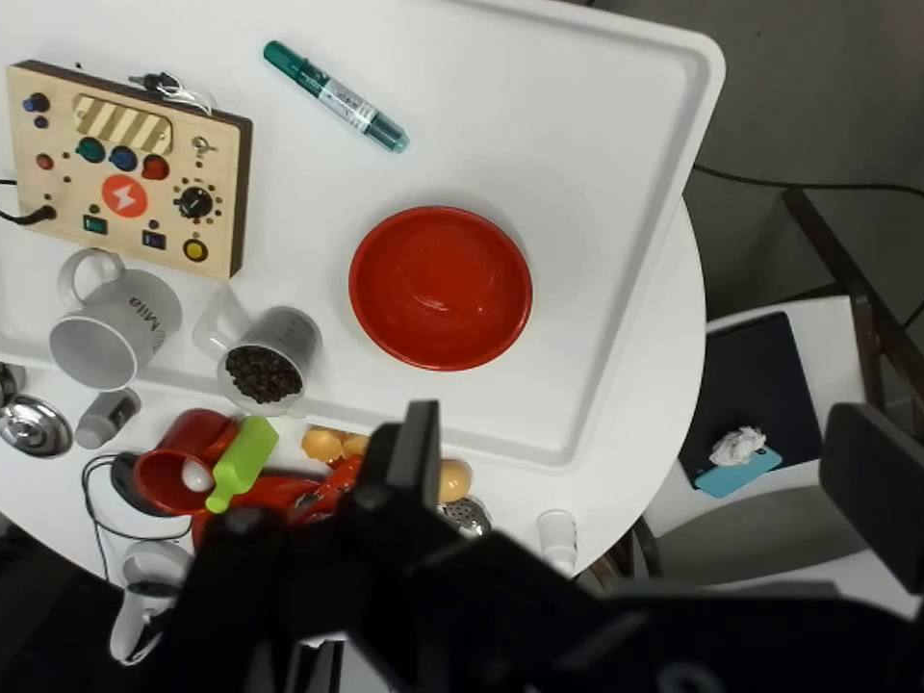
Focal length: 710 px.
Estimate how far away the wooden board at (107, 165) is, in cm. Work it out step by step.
Actual size ≈ 19.8 cm
Edge pixels: (13, 140), (246, 204)
Apparent size = √((246 − 13)² + (204 − 140)²) = 242 px
Depth = focal length × actual size ÷ apparent size = 710 × 19.8 ÷ 242 = 58.1 cm
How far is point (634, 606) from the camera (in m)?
0.087
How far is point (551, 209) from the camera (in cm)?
62.7
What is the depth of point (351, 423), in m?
0.747
